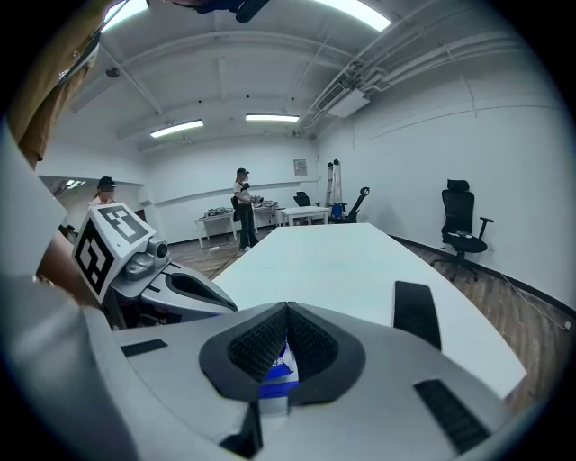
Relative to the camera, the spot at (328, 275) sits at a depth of 33 centimeters.
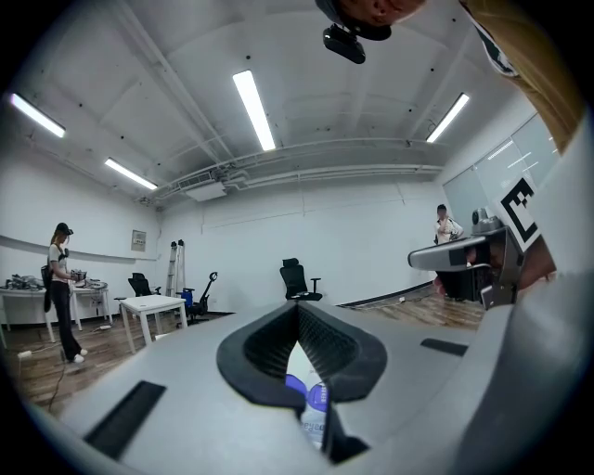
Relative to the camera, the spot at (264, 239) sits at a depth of 305 centimeters.
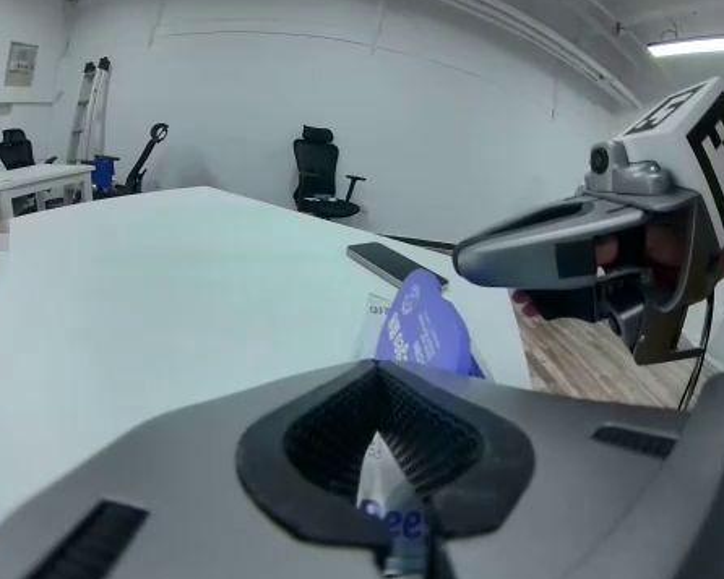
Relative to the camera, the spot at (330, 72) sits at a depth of 190 centimeters.
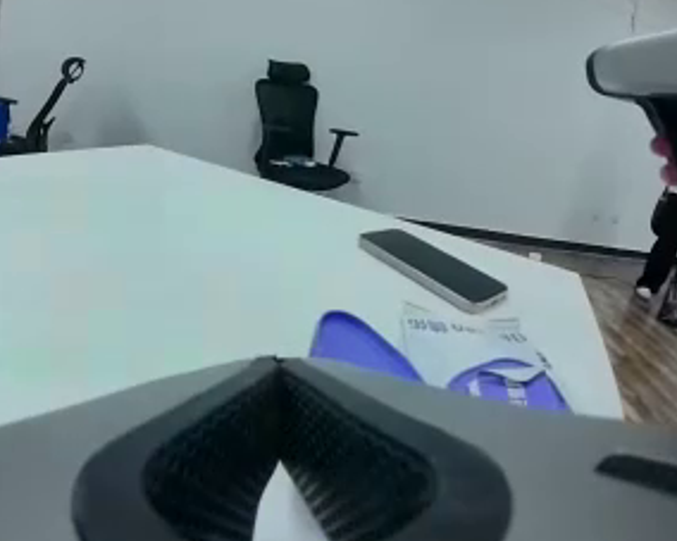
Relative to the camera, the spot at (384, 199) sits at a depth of 290 centimeters.
